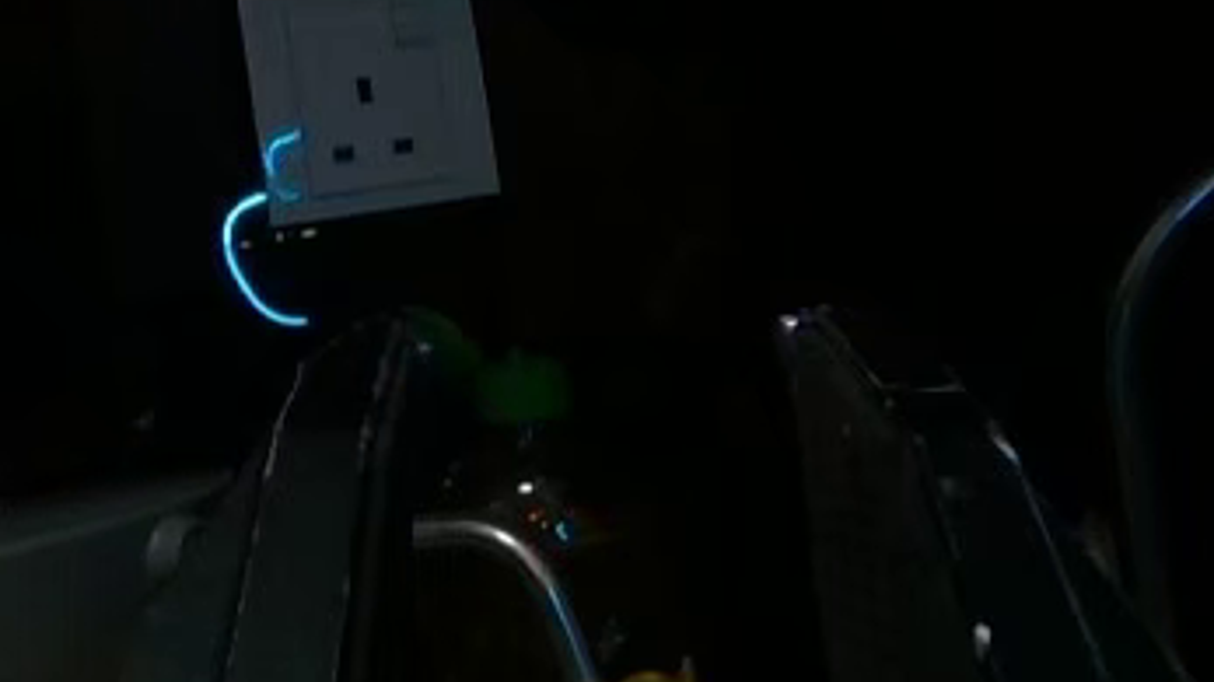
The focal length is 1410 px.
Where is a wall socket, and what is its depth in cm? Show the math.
Location: (365, 71)
Opposite edges: (257, 112), (482, 76)
Span in pixels = √((482 − 257)² + (112 − 76)²) = 228 px
Physical span ≈ 8.3 cm
Distance = focal length × physical span ÷ span in pixels = 1410 × 8.3 ÷ 228 = 51.3 cm
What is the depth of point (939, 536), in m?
0.077
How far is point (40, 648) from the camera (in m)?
0.345
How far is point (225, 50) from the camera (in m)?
0.510
